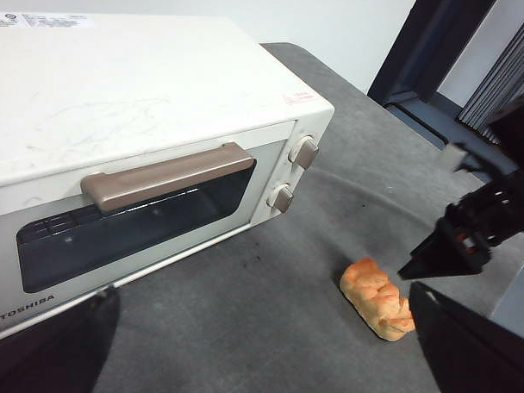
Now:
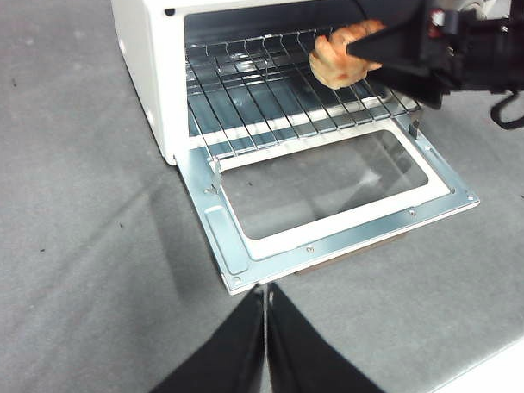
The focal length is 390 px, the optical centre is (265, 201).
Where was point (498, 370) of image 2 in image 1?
out of view
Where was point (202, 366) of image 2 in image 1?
on the gripper
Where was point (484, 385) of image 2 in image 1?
out of view
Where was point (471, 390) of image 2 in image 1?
out of view
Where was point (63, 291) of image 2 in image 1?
out of view
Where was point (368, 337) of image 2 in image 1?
out of view
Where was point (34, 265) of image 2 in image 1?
out of view
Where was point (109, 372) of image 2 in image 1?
out of view
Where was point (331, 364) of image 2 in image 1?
on the gripper
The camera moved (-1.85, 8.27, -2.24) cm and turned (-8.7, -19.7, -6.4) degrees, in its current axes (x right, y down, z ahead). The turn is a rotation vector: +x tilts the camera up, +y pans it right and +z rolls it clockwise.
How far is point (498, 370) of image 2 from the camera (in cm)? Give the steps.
Match in image 1: out of view, so can't triangulate
Estimated depth ≈ 36.2 cm
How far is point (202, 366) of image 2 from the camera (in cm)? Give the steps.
Match in image 1: it moves with the camera, so can't triangulate
Estimated depth ≈ 7.6 cm
